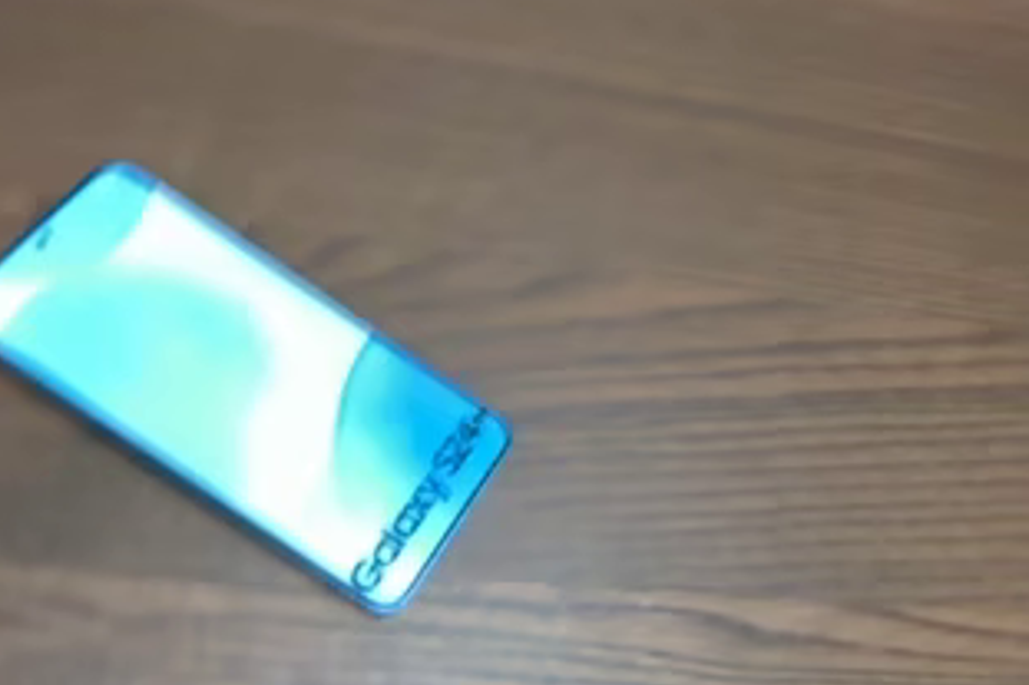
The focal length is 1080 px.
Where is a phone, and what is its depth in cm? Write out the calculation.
Position in the image: (157, 322)
Edge pixels: (27, 234), (457, 525)
Size in pixels = √((457 - 27)² + (525 - 234)²) = 519 px
True size ≈ 15.7 cm
Depth = focal length × true size / size in pixels = 1080 × 15.7 / 519 = 32.7 cm
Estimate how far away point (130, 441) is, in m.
0.311
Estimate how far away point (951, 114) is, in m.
0.486
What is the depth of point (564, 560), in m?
0.343
